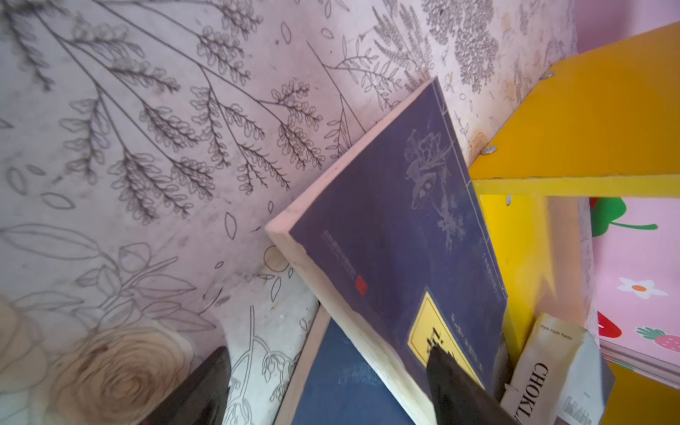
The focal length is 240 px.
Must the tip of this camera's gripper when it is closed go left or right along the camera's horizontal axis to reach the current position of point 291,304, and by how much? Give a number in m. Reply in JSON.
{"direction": "left", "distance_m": 0.018}

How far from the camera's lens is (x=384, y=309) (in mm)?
105

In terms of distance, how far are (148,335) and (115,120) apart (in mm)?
67

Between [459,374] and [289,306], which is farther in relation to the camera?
[289,306]

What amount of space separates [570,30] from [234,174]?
1.291 feet

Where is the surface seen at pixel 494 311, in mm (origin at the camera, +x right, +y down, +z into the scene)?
(132, 66, 189)

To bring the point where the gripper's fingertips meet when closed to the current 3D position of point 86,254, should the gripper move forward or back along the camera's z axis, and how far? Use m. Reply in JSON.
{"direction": "back", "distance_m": 0.022}

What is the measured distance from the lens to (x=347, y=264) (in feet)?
0.306

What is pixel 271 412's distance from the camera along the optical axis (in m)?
0.113

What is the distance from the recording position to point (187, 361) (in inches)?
3.56

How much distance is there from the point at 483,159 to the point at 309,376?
7.29 inches

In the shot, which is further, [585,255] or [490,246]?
[585,255]

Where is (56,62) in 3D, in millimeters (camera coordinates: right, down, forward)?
(-75, -42, 65)

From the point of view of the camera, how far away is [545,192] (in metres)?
0.140

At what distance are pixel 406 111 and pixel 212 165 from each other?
0.095 metres

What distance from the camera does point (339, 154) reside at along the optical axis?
118 millimetres

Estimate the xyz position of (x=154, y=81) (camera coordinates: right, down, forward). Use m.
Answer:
(-0.057, -0.043, 0.077)

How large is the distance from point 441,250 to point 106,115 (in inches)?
6.23

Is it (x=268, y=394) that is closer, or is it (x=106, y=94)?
(x=106, y=94)

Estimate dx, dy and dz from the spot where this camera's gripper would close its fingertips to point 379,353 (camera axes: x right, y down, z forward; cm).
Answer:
(2.2, 0.1, 0.7)

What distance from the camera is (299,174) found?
0.107m

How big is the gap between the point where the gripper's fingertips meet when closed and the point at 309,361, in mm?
24

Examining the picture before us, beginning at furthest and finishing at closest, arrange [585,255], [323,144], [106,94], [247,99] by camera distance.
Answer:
1. [585,255]
2. [323,144]
3. [247,99]
4. [106,94]

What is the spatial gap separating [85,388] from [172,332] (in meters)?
0.026

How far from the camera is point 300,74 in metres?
0.102

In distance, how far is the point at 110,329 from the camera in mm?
77

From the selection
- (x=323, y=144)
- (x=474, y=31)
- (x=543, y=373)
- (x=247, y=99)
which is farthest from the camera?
(x=543, y=373)
